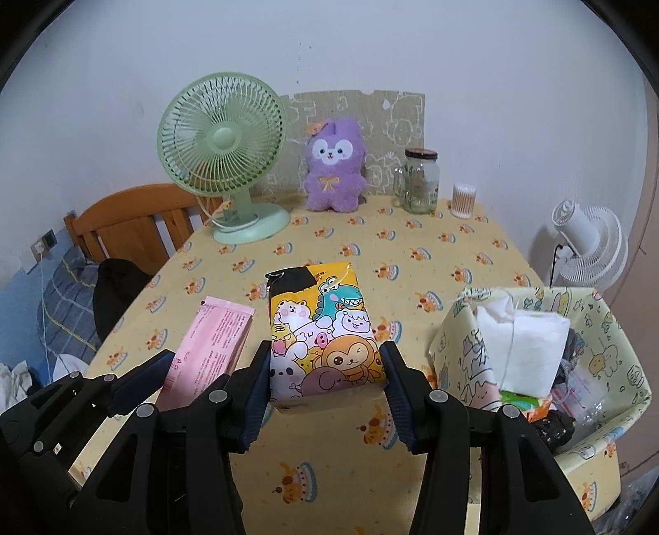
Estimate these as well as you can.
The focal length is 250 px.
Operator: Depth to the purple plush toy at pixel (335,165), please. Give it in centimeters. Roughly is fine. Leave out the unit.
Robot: 50
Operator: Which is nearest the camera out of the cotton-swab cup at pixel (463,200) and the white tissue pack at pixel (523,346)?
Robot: white tissue pack
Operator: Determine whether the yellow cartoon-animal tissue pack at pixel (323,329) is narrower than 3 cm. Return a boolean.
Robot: false
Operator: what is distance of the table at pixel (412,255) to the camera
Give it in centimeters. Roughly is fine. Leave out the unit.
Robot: 40
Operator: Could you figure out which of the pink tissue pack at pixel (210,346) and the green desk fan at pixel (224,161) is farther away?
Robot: green desk fan
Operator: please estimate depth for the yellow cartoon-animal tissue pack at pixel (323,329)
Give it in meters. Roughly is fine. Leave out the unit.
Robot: 0.11
